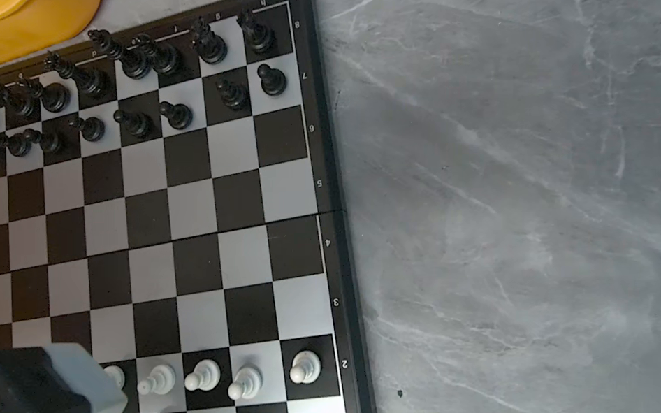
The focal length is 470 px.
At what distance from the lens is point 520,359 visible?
262 mm

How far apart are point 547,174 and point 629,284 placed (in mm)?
67

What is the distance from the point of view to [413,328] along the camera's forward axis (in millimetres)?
276

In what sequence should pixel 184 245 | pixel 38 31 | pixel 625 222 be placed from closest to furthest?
pixel 625 222 < pixel 184 245 < pixel 38 31

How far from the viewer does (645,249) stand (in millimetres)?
255

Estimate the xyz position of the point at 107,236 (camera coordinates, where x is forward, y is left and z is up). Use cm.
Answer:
(30.6, 14.7, -1.8)

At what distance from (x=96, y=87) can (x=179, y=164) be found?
0.265 ft

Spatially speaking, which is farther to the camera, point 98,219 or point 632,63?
point 98,219

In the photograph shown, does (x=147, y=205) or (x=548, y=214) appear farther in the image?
(x=147, y=205)

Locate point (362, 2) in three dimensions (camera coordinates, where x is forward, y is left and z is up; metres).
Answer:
(0.302, -0.020, 0.123)

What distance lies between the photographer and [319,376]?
10.54 inches

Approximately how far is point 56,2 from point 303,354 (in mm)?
266

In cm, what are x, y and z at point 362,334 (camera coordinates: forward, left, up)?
(26.9, -1.7, -6.7)

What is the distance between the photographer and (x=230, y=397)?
27.7cm

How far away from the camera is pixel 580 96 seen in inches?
10.58

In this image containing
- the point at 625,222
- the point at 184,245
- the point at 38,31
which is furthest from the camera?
the point at 38,31

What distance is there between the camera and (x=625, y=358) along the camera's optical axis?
0.252 meters

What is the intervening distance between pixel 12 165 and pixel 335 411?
0.273m

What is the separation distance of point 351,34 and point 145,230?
0.582 feet

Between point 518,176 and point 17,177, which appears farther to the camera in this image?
point 17,177

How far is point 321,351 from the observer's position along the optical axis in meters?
0.269

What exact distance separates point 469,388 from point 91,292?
24.0 centimetres

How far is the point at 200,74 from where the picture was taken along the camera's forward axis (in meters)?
0.303
